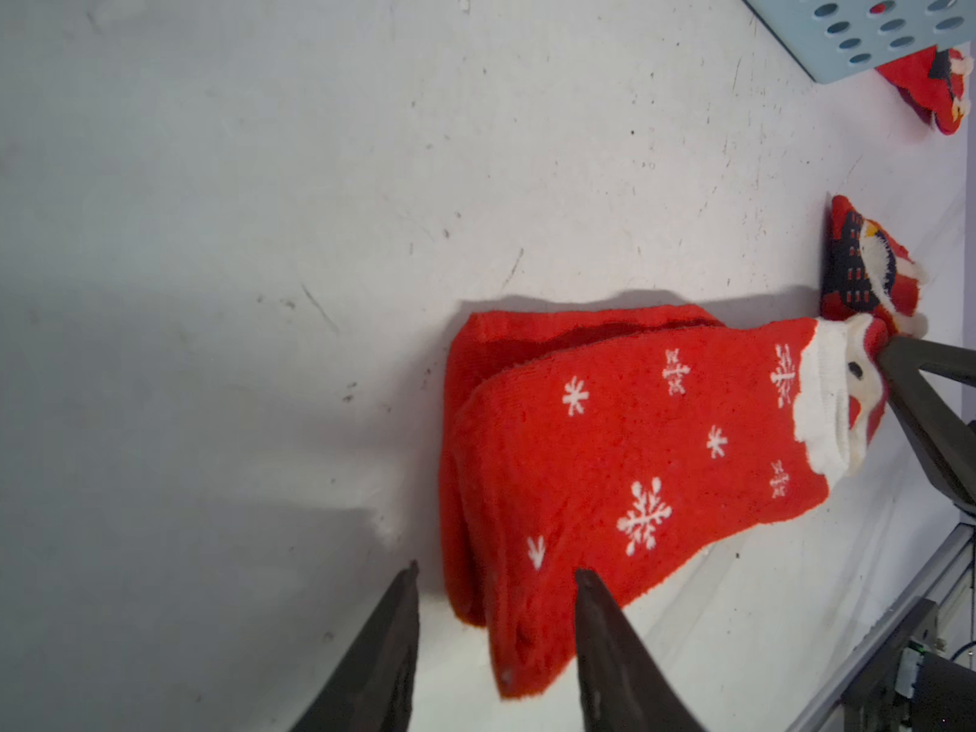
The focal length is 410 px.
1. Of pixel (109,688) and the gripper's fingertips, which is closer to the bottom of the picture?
pixel (109,688)
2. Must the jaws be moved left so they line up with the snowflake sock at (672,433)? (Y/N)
N
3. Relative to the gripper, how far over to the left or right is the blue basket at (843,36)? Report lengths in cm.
16.2 cm right
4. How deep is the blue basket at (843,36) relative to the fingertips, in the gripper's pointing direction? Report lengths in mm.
177 mm
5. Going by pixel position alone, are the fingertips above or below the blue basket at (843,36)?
below
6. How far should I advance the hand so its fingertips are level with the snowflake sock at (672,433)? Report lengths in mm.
47 mm
